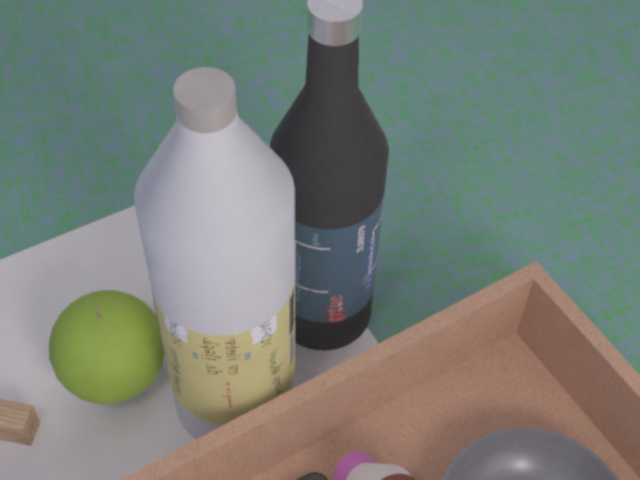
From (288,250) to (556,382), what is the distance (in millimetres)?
282

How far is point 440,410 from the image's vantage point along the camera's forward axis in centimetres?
72.3

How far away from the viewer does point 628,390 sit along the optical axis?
66.0 centimetres

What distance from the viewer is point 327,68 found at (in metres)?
0.558

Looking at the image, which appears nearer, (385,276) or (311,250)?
(311,250)

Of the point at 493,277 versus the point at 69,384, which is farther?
the point at 493,277

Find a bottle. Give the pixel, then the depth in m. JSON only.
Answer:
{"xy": [219, 256], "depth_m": 0.520}

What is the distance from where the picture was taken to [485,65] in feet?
3.134

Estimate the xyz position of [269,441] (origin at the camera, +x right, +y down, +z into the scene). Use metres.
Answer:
(-0.034, 0.134, 0.661)

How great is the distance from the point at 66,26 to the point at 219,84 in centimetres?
54.8

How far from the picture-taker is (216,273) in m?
0.531

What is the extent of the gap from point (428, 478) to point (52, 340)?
0.279m

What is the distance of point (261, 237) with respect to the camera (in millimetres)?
524

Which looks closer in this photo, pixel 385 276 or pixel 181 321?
pixel 181 321

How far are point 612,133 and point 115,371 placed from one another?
502 millimetres

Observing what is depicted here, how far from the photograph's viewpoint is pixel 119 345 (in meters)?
0.674

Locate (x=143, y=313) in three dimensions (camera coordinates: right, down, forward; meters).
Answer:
(-0.124, 0.052, 0.696)

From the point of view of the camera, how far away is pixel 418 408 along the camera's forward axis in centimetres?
72.4
